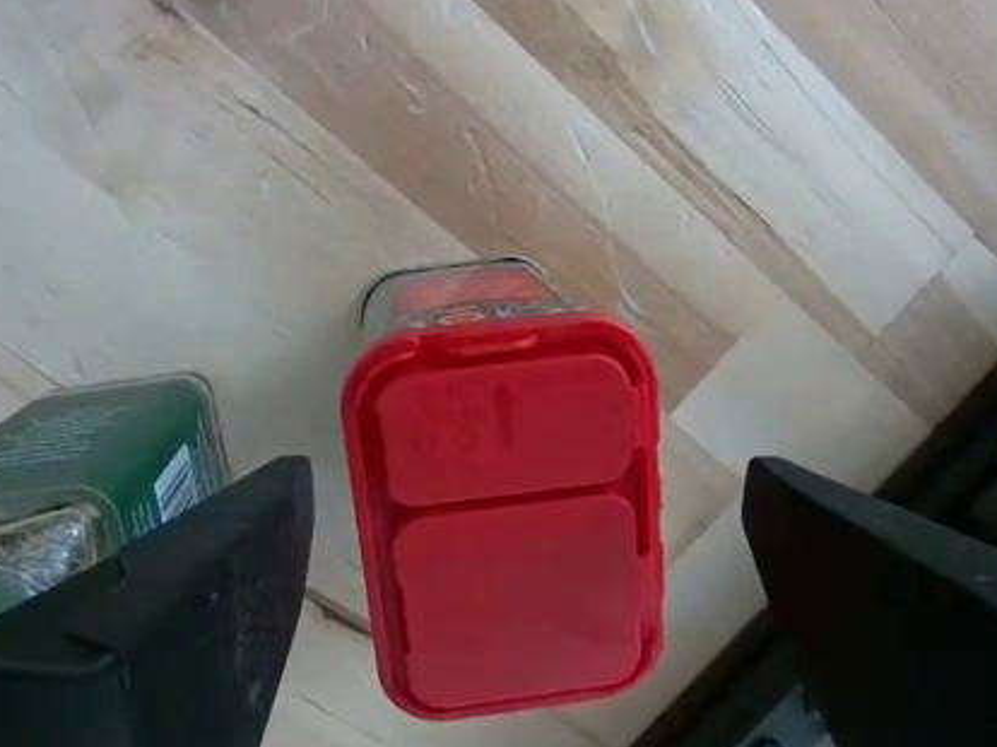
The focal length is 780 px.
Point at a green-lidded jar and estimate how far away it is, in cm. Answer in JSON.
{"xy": [37, 509], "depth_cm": 11.7}
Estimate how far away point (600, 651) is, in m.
0.125
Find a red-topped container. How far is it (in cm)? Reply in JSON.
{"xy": [502, 516], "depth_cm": 11.8}
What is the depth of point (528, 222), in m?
0.190
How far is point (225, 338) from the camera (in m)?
0.190
